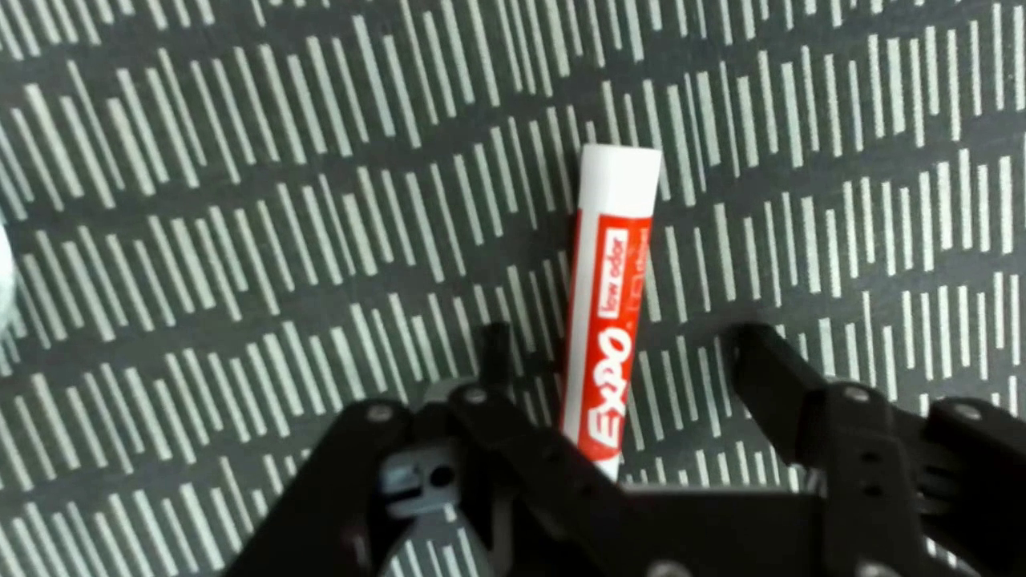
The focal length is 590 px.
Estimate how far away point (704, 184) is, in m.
0.15
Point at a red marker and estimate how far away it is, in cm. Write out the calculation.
Position in the image: (618, 167)
Endpoints: (570, 305), (638, 315)
Apparent size = sqrt((638 - 570)^2 + (315 - 305)^2) = 69 px
Actual size: about 1.7 cm
Distance from the camera = focal length * actual size / apparent size = 590 * 1.7 / 69 = 14.5 cm
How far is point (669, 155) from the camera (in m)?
0.15
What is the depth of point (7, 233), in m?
0.14
